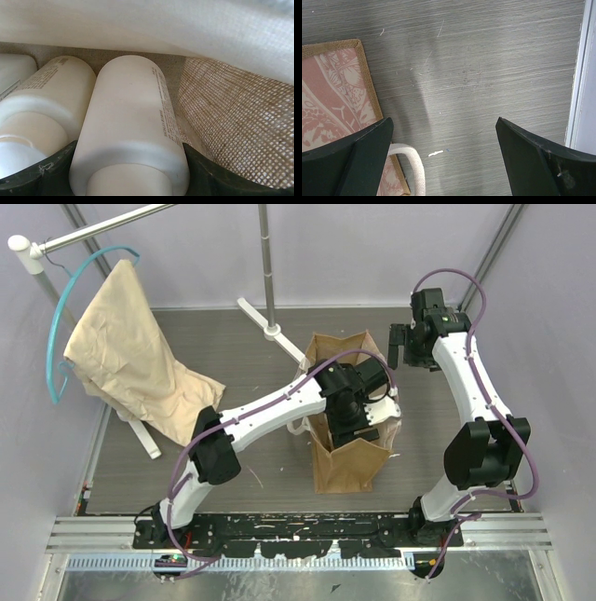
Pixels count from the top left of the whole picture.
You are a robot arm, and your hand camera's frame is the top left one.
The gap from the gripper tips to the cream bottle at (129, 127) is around 4.9cm.
